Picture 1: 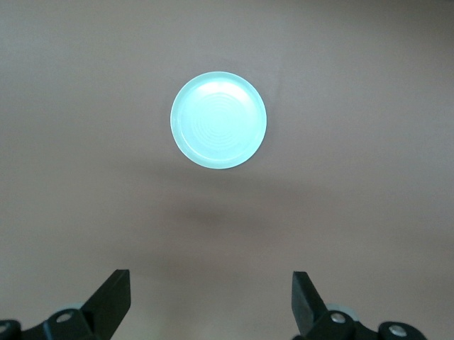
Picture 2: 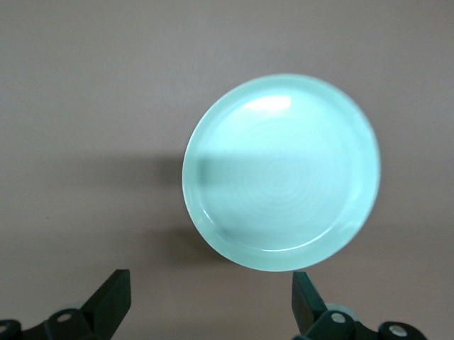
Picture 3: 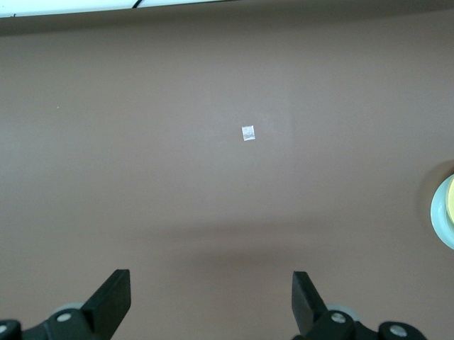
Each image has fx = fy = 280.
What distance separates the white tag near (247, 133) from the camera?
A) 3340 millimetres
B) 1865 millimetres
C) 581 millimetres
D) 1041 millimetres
C)
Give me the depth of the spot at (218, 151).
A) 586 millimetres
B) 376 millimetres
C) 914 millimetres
A)
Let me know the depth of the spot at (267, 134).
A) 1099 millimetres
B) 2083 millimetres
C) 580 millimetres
C)
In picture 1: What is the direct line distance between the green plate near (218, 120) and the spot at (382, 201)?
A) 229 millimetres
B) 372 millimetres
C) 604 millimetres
B)
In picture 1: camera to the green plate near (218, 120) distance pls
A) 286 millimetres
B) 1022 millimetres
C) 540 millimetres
C)
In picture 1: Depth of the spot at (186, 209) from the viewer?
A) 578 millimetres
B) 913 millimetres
A)
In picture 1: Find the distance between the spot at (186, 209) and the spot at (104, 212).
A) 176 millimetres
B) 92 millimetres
A)
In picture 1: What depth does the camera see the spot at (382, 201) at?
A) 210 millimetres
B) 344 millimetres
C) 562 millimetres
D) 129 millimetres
C)
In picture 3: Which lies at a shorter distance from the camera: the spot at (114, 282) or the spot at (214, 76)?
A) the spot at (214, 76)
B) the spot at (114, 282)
B)
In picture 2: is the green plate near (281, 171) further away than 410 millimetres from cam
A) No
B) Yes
A)
